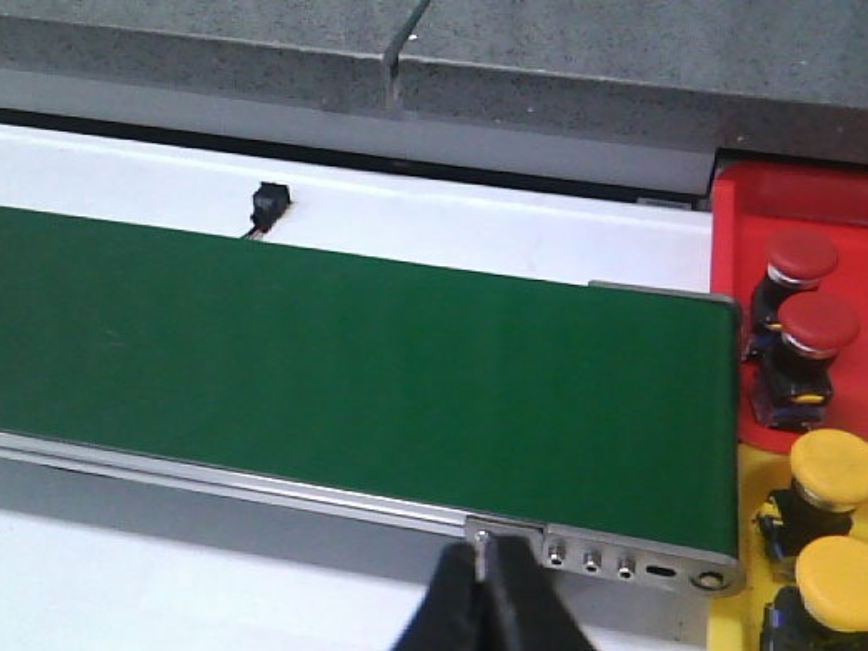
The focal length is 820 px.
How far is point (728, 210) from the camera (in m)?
0.54
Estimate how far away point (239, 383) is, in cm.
38.7
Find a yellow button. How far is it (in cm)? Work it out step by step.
Position in the image: (848, 583)
Edges: (832, 536), (863, 629)
Size in pixels = sqrt((863 - 832)^2 + (629 - 536)^2) = 98 px
Real size ≈ 3.6 cm
Depth = focal length * real size / size in pixels = 820 * 3.6 / 98 = 30.1 cm
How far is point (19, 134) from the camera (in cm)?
65.7
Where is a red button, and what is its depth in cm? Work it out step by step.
Position in the image: (820, 320)
Edges: (780, 322), (858, 322)
Size in pixels = 858 - 780 = 78 px
Real size ≈ 3.6 cm
Depth = focal length * real size / size in pixels = 820 * 3.6 / 78 = 37.8 cm
